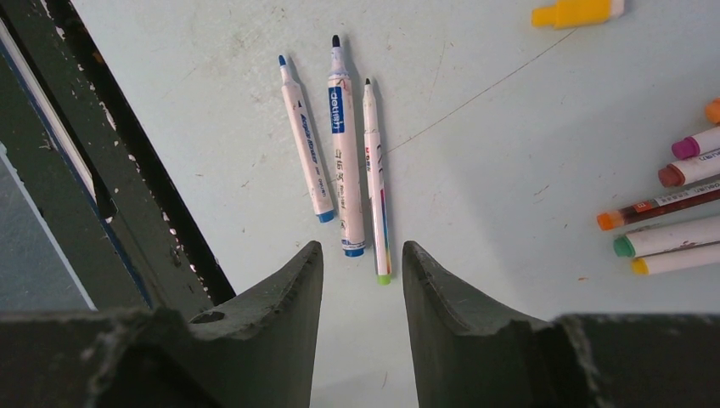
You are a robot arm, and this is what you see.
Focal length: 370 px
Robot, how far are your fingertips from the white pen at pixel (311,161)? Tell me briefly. 108 millimetres, roughly.
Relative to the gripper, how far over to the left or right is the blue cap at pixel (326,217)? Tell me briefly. 24 millimetres left, roughly.
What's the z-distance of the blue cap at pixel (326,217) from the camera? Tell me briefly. Looks like 246 millimetres.
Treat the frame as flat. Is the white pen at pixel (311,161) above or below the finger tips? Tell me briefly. In the frame, the white pen at pixel (311,161) is above the finger tips.
